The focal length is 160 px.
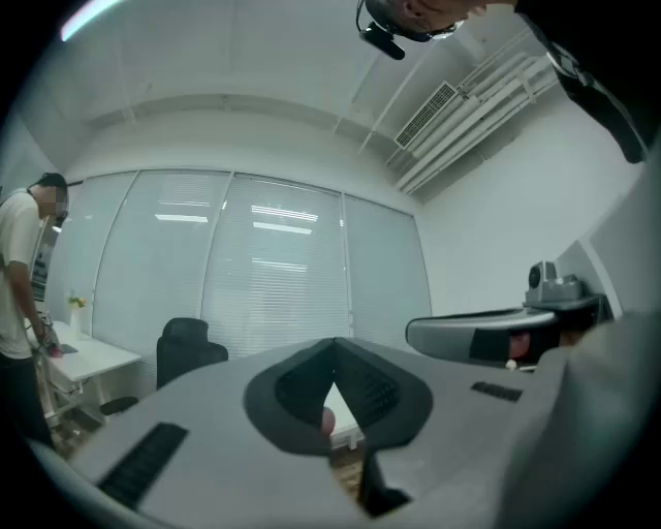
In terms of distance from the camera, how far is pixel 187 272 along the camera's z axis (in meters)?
0.84

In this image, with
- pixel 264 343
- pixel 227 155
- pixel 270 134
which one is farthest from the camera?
pixel 270 134

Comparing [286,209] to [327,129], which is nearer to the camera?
[286,209]

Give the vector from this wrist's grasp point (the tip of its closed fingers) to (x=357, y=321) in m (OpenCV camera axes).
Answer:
(0.204, 0.403, 1.069)

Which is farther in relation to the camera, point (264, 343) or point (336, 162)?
point (336, 162)

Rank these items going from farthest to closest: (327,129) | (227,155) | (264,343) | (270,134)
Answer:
(327,129)
(270,134)
(227,155)
(264,343)

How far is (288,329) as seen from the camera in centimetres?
99.5

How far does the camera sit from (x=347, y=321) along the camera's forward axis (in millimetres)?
1149

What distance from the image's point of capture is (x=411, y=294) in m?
1.47

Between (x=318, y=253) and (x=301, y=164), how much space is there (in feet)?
3.13

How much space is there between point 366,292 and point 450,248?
119.6 centimetres

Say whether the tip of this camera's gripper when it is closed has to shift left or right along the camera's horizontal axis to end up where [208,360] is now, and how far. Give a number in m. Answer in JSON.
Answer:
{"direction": "left", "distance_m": 0.684}

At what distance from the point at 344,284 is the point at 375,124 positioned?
5.679 ft

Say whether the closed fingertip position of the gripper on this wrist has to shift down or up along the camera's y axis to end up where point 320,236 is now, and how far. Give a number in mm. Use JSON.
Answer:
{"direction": "up", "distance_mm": 284}

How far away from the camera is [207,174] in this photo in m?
1.04

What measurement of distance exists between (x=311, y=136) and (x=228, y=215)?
4.592ft

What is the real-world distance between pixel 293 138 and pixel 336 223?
1168mm

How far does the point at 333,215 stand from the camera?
54.05 inches

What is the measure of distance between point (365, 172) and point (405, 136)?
619mm

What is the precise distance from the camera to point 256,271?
1021 mm

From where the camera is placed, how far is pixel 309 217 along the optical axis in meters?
1.28

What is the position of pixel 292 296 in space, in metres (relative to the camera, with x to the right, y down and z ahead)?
(-0.268, 0.224, 1.064)

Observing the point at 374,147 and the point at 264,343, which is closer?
the point at 264,343

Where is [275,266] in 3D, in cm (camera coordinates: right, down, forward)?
(-39.8, 1.4, 107.7)

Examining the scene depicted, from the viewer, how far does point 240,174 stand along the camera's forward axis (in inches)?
45.33

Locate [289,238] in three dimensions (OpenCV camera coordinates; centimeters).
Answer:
(-31.8, -20.0, 117.0)

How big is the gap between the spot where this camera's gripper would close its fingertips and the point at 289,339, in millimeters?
1022
